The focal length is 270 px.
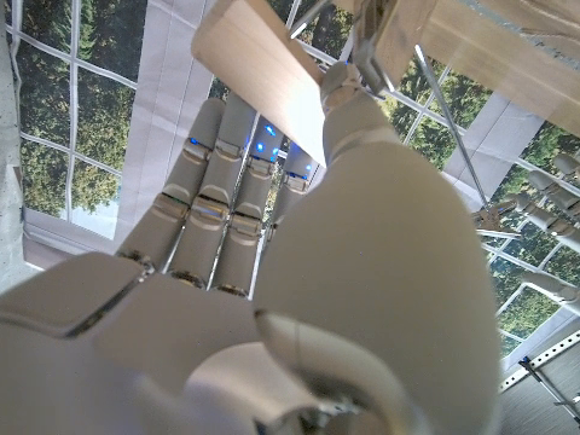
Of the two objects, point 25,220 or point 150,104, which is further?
point 25,220

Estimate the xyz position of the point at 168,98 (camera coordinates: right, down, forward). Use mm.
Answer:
(-274, -246, 584)

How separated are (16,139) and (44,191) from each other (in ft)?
0.416

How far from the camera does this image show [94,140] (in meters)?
0.610

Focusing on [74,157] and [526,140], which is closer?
[74,157]

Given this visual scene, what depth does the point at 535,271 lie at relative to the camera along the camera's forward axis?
81.8 cm

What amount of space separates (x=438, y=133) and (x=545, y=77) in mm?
218

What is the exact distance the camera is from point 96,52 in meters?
0.535

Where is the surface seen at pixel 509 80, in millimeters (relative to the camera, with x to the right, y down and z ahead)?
(380, -221, 520)

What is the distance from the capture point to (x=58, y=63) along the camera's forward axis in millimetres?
533

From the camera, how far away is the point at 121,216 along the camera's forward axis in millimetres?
693

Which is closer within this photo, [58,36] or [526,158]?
[58,36]

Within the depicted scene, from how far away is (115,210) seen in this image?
0.685 m

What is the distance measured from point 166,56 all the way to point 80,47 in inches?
6.92

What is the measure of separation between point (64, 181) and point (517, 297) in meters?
1.300

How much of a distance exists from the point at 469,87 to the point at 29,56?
938mm

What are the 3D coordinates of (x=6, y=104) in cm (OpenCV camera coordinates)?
(-65.8, -24.3, 56.6)

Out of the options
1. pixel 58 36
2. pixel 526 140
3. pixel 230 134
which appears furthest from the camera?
pixel 526 140

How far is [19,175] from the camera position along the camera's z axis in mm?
635

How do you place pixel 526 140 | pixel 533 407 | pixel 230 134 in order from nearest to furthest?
pixel 230 134, pixel 526 140, pixel 533 407

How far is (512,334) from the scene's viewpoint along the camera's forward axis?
897 mm

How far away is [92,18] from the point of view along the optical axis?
1.673ft

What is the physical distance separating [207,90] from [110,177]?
32.7cm
